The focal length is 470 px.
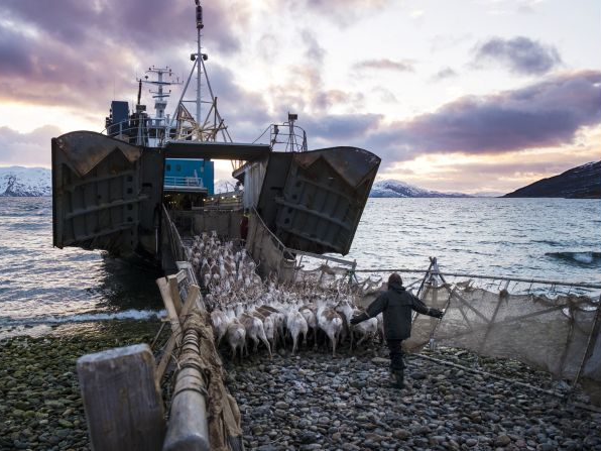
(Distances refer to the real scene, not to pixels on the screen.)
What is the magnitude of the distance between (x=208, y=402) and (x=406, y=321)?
14.5 feet

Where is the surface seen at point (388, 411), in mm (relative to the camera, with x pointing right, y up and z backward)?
(1147, -2427, -6240)

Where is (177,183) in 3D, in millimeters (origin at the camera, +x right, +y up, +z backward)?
(-7538, 2606, -28376)

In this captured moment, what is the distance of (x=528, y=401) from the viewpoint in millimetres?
6681

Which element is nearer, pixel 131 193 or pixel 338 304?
pixel 338 304

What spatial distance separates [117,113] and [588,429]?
36628mm

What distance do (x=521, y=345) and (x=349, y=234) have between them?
10479 millimetres

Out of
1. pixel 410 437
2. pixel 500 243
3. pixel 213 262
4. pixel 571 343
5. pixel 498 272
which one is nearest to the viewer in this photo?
pixel 410 437

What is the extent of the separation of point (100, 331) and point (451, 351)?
918cm

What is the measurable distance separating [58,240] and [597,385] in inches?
552

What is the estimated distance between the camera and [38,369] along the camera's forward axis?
28.8ft

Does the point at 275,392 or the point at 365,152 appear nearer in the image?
the point at 275,392

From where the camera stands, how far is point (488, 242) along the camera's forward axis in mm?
55088

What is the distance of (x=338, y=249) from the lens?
17.9 meters

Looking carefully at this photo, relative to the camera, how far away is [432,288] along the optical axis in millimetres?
9317

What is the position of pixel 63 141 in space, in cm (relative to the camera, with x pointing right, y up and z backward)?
(-693, 245, -1322)

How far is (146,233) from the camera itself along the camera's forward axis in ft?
53.6

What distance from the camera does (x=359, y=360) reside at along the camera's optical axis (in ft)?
27.4

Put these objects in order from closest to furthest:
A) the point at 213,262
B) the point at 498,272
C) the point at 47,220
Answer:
the point at 213,262, the point at 498,272, the point at 47,220

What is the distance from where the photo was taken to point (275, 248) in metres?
13.7

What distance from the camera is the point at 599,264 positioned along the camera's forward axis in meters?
38.1

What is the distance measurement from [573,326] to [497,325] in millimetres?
1293

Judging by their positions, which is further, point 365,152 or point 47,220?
point 47,220
